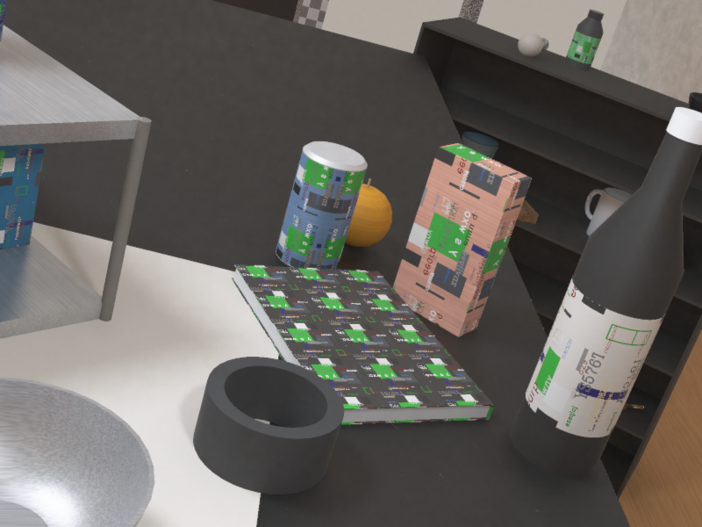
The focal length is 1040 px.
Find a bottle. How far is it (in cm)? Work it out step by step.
Pixel: (610, 314)
Edge pixels: (576, 270), (666, 310)
Apparent span = √((666 − 576)² + (310 − 270)²) = 98 px
Real span ≈ 7.4 cm
Depth = focal length × real span / apparent span = 1040 × 7.4 / 98 = 78.5 cm
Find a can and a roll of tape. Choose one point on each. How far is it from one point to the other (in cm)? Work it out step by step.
Can: pixel (320, 205), depth ≈ 101.4 cm
Roll of tape: pixel (261, 444), depth ≈ 70.1 cm
Offset in the image plane ≈ 18.1 cm
Depth offset = 101.4 − 70.1 = 31.3 cm
Straight-line distance = √(offset in the image plane² + depth offset²) = √(18.1² + 31.3²) = 36.2 cm
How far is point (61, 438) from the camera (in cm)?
66.0
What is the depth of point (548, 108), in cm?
221.8
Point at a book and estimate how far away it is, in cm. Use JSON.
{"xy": [361, 344], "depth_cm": 91.4}
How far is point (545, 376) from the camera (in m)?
0.832
